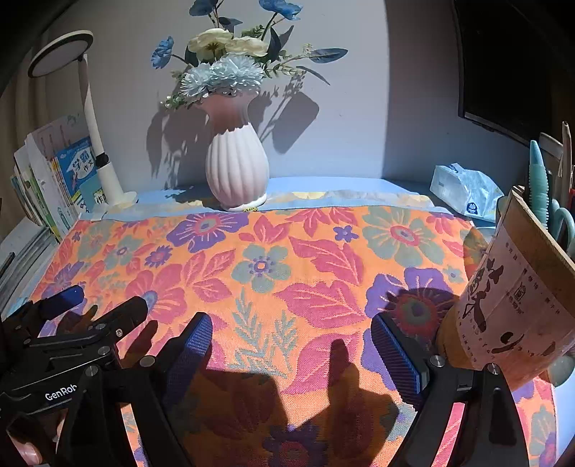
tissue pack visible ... yes
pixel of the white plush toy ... not in frame
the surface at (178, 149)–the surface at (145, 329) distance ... 387 millimetres
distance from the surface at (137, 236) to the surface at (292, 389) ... 306 millimetres
